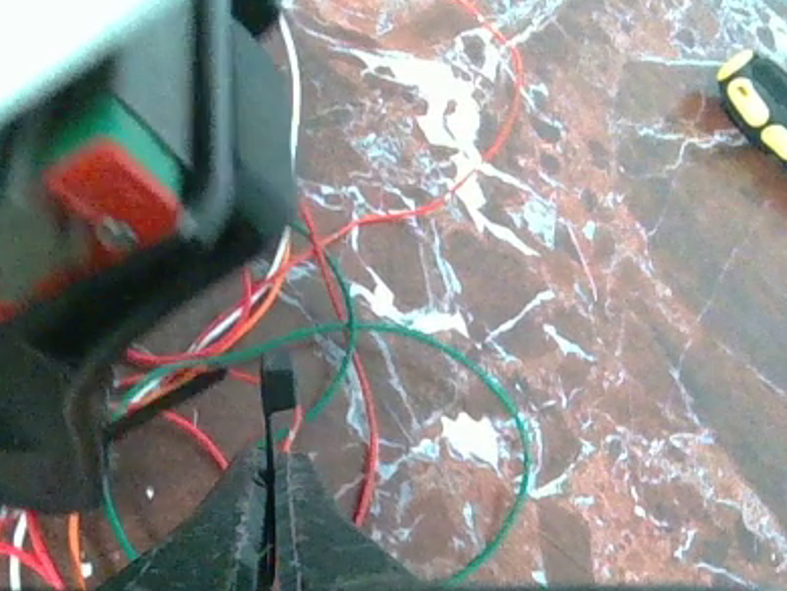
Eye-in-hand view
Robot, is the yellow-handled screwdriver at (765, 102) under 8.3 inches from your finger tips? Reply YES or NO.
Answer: NO
